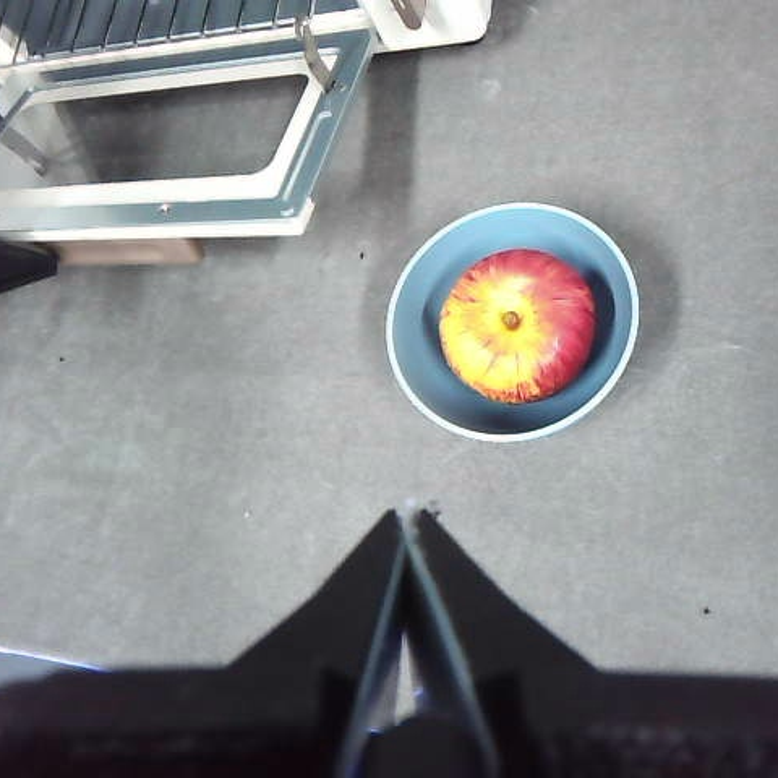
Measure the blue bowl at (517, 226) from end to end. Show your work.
Real span ≈ 12.0 cm
Endpoints: (388, 321), (637, 321)
Apparent span = 637 − 388 = 249 px
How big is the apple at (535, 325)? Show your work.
Real span ≈ 7.2 cm
Endpoints: (440, 325), (594, 325)
Apparent span = 594 − 440 = 154 px
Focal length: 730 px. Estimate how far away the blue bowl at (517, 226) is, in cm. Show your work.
Distance from the camera = focal length × real span / apparent span = 730 × 12.0 / 249 = 35.2 cm
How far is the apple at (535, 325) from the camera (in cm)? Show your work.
Distance from the camera = focal length × real span / apparent span = 730 × 7.2 / 154 = 34.1 cm
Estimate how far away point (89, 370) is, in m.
0.483
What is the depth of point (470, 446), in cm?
39.7
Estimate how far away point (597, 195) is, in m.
0.416
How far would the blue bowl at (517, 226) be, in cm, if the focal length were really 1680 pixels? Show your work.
Distance from the camera = focal length × real span / apparent span = 1680 × 12.0 / 249 = 81.0 cm
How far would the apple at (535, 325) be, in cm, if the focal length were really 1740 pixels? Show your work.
Distance from the camera = focal length × real span / apparent span = 1740 × 7.2 / 154 = 81.4 cm
